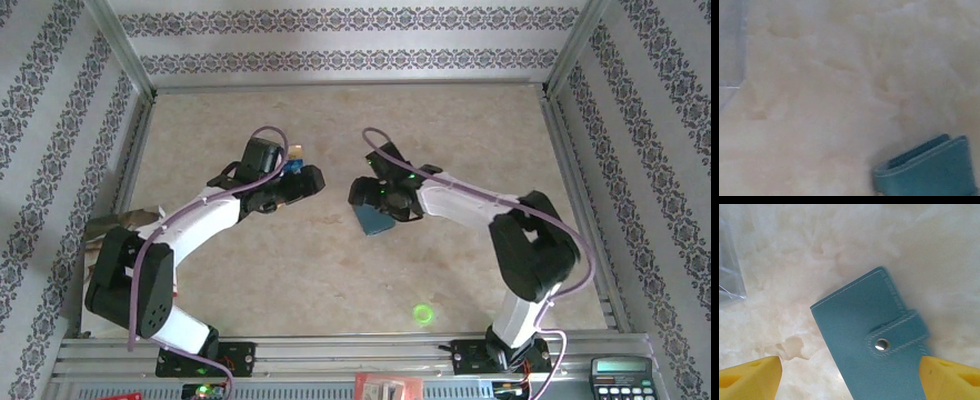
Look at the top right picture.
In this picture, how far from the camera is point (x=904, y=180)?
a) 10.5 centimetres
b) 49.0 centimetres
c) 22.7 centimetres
c)

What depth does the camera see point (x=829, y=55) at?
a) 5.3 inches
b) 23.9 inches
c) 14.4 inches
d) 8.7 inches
d)

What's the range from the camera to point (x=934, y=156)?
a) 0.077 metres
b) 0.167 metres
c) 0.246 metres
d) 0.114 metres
c)

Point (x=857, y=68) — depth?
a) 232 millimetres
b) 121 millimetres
a)

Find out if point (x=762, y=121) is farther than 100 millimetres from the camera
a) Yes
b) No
a)

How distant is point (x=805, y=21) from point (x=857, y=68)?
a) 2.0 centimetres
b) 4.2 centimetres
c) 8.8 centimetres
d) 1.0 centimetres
b)

